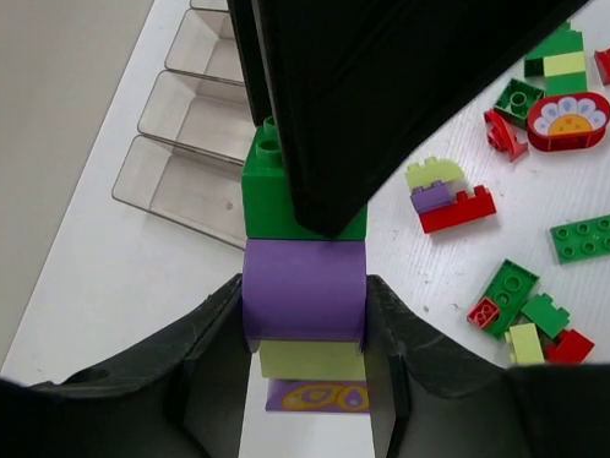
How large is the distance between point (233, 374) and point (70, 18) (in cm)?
59.5

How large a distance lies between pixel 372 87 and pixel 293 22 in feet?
0.067

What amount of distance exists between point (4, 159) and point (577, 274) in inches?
23.65

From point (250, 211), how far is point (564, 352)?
32.7 cm

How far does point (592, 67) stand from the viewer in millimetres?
421

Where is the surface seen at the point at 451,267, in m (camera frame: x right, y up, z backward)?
(0.134, -0.035, -0.431)

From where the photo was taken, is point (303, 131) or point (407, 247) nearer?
point (303, 131)

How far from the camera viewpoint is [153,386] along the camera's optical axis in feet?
0.223

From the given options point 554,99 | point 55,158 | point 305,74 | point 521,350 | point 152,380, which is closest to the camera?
point 152,380

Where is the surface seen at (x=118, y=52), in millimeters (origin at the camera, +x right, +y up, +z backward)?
(-246, 234, -640)

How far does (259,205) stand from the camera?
123 mm

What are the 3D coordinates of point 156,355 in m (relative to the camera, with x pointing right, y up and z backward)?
(-0.026, -0.023, -0.086)

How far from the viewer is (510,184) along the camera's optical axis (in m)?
0.427

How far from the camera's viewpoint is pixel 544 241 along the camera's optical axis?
0.405 meters

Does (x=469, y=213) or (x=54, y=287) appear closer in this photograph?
(x=469, y=213)

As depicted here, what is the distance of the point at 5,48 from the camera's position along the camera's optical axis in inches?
20.40

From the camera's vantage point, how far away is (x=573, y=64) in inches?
15.74

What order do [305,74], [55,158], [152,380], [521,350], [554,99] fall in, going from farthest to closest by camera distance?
[55,158]
[554,99]
[521,350]
[305,74]
[152,380]

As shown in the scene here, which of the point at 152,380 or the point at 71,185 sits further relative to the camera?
the point at 71,185

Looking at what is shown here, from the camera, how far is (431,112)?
0.325 feet

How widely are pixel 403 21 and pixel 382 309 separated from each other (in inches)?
2.39

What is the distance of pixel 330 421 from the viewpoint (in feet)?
1.453
